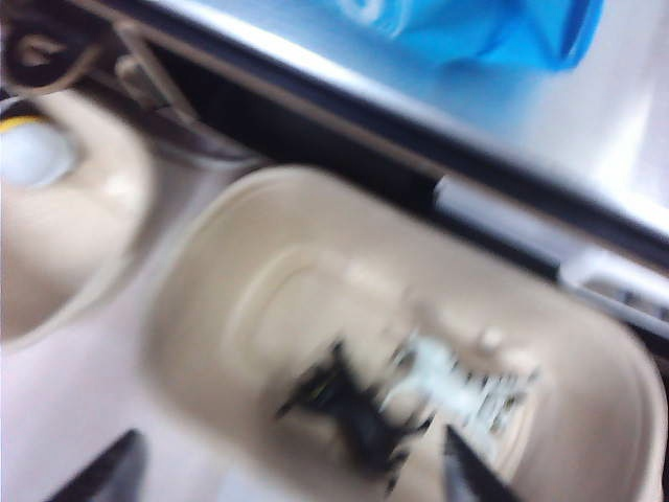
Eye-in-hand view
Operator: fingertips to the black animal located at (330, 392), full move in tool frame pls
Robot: Right by 0.3 centimeters / down by 7.9 centimeters / forward by 8.2 centimeters
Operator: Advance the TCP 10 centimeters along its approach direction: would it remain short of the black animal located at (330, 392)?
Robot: No
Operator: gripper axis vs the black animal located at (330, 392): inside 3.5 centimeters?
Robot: No
